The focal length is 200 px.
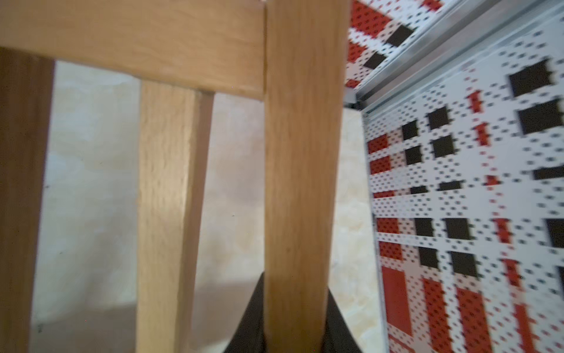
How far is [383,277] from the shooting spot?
27.4cm

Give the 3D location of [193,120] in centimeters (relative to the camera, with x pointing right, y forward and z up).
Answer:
(-3.0, 6.5, 1.6)

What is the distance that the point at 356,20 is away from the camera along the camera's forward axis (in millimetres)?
196

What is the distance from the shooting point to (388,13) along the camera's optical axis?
19.0 centimetres

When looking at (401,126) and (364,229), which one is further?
(401,126)

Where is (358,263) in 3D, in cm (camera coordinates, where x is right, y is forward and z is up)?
(8.0, 21.3, -9.0)

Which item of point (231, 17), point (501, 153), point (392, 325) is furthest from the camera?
point (392, 325)

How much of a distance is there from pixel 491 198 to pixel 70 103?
350 mm

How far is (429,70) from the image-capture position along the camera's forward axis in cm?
21.3

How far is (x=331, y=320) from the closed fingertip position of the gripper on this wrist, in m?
0.033

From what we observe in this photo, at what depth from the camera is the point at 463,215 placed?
0.629ft

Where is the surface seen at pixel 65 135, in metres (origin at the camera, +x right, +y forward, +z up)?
(-0.158, 0.143, 0.026)

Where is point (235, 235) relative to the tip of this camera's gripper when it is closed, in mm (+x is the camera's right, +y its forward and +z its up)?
(-42, 74, 1)

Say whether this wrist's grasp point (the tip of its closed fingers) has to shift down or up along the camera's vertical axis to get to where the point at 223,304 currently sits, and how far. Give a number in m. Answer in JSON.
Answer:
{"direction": "down", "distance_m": 0.046}

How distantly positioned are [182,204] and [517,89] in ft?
0.843

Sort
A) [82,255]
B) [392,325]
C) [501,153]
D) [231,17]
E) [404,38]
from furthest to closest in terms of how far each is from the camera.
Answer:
[392,325] > [404,38] > [501,153] > [82,255] > [231,17]

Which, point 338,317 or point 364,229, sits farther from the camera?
point 364,229

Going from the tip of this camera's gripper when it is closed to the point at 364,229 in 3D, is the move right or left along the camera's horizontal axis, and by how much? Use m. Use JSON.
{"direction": "right", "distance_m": 0.091}

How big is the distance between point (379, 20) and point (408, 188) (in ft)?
0.582

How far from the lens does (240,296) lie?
0.162m

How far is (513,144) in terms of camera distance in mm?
162

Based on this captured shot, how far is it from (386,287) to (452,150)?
183mm

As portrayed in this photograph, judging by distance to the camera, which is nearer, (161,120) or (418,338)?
(161,120)

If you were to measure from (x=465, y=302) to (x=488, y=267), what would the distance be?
4.1 cm

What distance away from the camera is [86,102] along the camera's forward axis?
15.1 cm

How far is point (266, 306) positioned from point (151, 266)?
1.85 inches

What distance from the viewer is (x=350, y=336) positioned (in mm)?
62
